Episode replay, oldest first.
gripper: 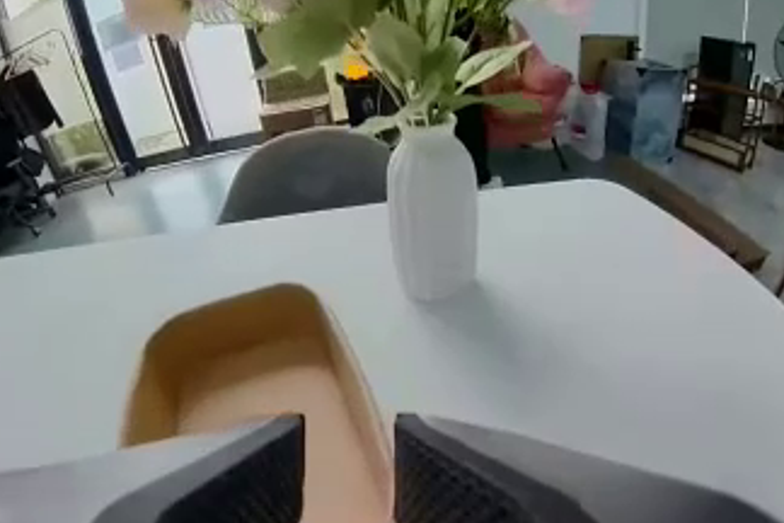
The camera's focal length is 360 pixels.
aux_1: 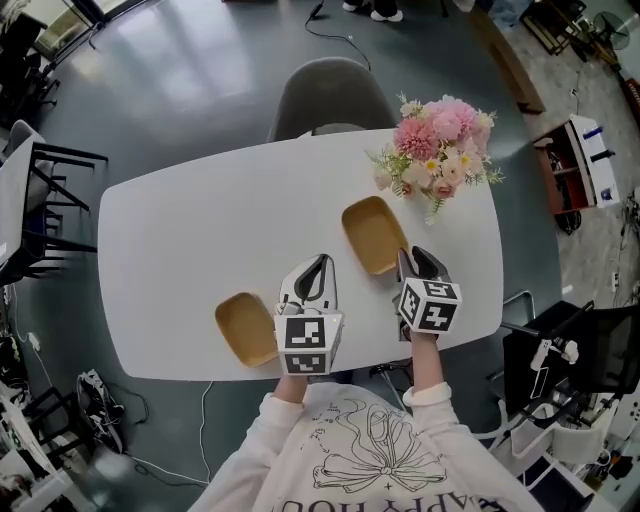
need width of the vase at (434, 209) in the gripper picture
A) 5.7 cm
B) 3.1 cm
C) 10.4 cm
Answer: A
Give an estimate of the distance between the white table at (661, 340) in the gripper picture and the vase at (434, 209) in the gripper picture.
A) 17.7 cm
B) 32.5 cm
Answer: A
